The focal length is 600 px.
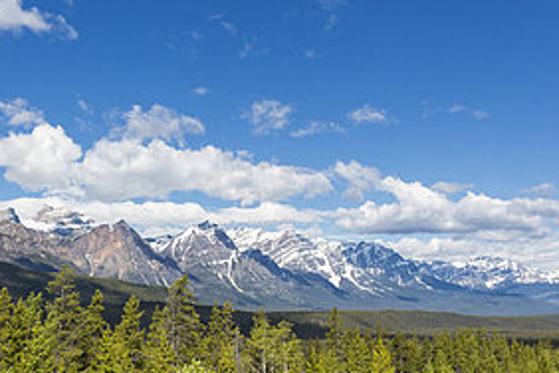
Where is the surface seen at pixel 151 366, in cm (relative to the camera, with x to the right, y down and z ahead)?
(-1092, 1495, 5053)

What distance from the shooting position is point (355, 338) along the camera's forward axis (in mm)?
79559

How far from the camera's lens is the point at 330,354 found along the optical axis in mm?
75740

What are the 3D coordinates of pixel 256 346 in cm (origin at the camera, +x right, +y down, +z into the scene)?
(-269, 1579, 6170)

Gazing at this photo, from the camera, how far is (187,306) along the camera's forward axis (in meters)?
58.4

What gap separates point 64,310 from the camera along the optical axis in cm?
4727

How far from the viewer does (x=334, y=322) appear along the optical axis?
81726mm

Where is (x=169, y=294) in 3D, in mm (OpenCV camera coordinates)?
(-10701, 10237, 57170)

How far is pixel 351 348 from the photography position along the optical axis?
7661 cm

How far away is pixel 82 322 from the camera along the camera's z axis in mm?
47662

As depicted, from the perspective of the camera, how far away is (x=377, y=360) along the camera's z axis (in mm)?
69308

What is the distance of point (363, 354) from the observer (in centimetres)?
7418

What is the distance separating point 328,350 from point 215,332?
15.9 metres

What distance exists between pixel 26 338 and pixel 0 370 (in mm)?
2711
